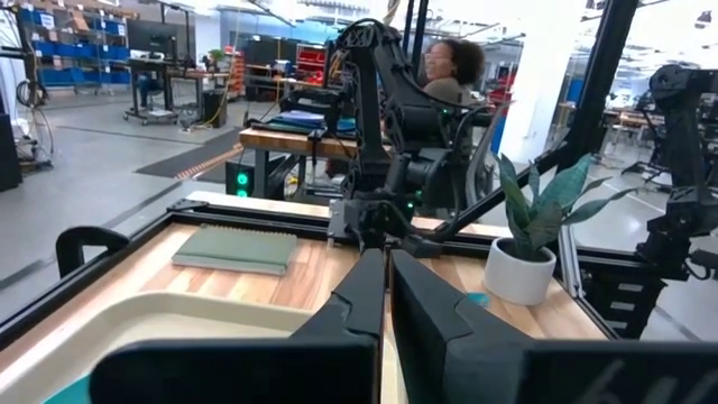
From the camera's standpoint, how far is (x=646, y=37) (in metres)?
4.308

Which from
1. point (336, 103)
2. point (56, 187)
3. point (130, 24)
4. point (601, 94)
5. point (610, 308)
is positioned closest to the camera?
point (601, 94)

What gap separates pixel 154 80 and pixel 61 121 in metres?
1.248

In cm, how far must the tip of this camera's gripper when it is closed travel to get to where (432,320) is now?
4.4

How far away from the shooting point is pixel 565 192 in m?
0.554

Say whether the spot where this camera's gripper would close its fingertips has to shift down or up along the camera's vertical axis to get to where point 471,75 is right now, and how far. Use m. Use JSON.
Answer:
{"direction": "up", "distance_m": 0.234}

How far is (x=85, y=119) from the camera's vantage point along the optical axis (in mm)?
4867

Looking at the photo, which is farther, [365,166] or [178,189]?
[178,189]

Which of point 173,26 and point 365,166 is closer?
point 365,166

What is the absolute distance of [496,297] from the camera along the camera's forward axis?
575 mm

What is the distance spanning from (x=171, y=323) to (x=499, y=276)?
472 millimetres

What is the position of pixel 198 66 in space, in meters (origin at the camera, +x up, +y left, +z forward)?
(1.907, 2.253, 4.976)

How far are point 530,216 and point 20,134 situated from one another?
14.319ft

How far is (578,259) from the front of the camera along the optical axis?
695 mm

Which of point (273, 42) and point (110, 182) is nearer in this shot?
point (110, 182)

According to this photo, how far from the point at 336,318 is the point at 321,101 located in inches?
73.12

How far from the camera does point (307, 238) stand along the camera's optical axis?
0.696 m

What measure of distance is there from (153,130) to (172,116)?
1.246 ft

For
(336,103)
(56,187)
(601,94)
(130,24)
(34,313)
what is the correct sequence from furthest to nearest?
(130,24)
(56,187)
(336,103)
(601,94)
(34,313)

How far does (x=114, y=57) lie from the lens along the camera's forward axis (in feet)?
16.003

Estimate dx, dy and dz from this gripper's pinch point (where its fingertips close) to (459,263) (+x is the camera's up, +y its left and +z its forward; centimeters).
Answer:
(-8.8, -17.1, 56.1)

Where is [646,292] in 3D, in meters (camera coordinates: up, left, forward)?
(-0.170, -0.557, 0.702)

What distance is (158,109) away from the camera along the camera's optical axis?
518.3 centimetres

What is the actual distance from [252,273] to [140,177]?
330.6 centimetres

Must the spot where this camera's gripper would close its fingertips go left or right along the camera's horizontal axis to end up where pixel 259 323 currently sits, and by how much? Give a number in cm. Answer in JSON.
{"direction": "left", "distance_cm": 13.7}

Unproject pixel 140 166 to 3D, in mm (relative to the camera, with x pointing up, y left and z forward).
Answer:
(376, 2161, 3532)

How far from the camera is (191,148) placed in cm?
430.1
